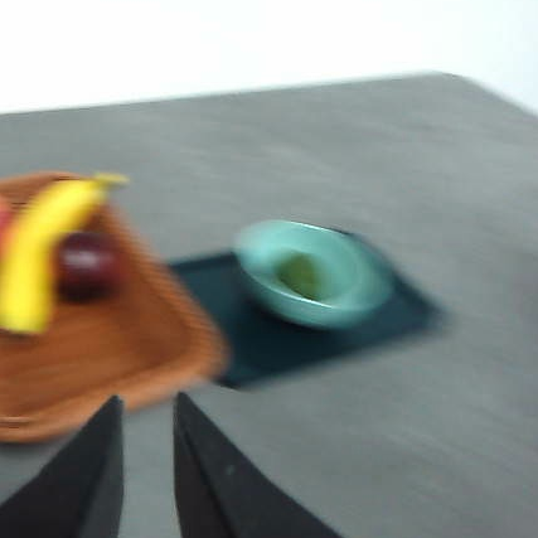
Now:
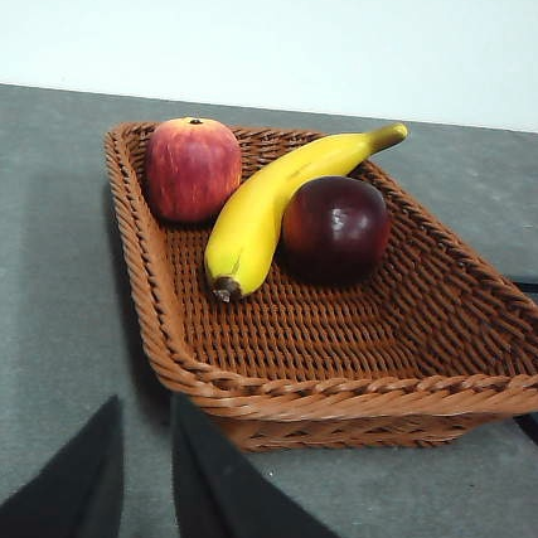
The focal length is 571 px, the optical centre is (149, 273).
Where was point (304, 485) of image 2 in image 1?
hidden
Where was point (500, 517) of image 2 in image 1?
hidden
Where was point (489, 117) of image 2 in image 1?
[213, 88]
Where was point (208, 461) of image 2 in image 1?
on the gripper
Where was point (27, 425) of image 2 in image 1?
out of view
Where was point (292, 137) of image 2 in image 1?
[45, 180]
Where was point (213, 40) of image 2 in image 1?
out of view
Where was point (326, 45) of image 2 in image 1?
[71, 54]
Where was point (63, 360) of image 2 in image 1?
out of view
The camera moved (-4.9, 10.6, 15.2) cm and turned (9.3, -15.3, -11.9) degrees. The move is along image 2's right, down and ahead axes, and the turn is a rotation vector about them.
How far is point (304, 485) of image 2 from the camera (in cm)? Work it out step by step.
In image 1: hidden, so can't triangulate
Depth by eye ≈ 25.3 cm
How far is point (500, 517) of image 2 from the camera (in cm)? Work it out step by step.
In image 1: hidden, so can't triangulate
Depth by eye ≈ 25.0 cm
